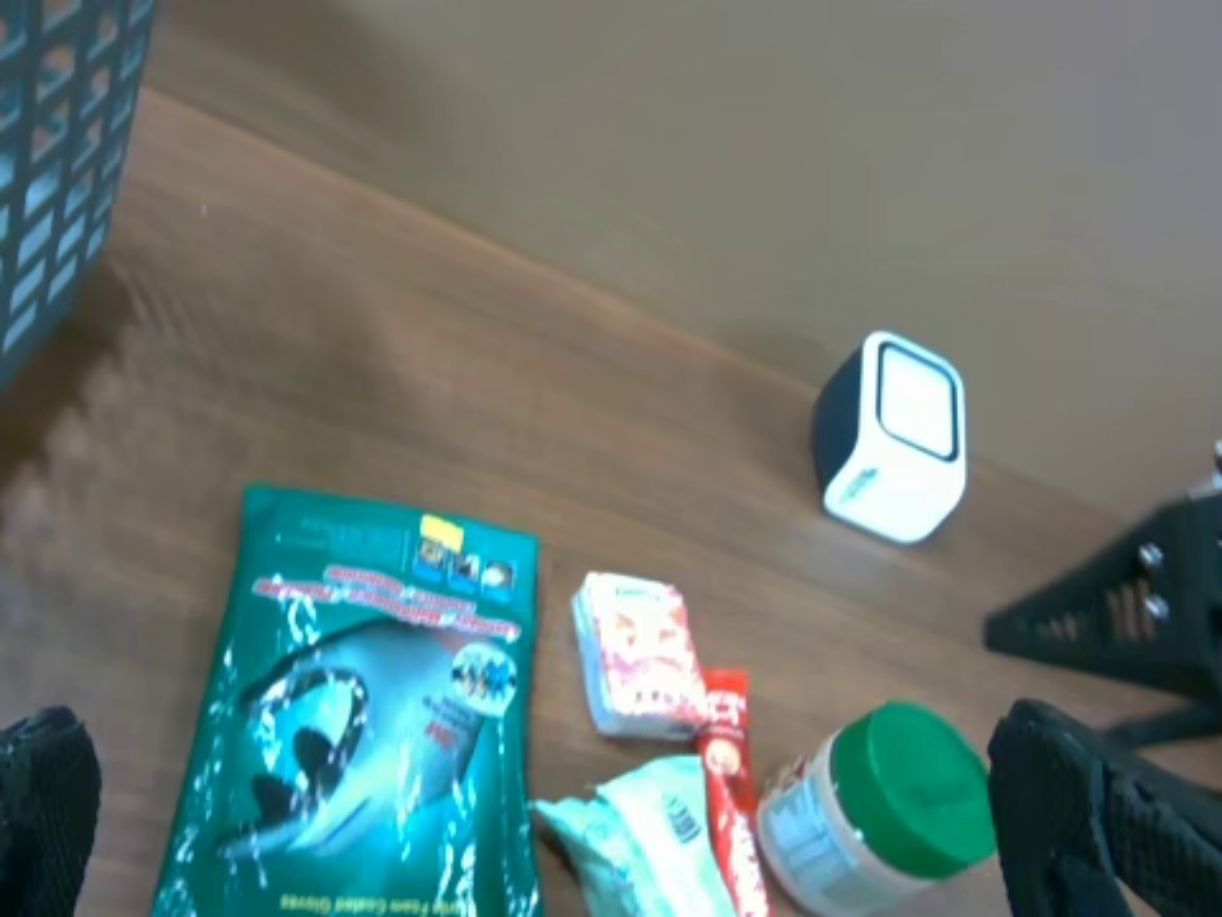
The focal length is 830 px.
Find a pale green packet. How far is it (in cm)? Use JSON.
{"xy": [630, 831], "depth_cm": 31.4}
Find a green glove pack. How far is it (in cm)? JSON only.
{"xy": [352, 790], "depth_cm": 29.7}
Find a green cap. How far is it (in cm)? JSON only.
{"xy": [907, 767], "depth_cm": 32.6}
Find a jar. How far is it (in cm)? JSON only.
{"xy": [874, 811], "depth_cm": 31.5}
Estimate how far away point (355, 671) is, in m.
0.33
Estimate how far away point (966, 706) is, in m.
0.50
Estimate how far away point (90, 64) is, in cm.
28.3
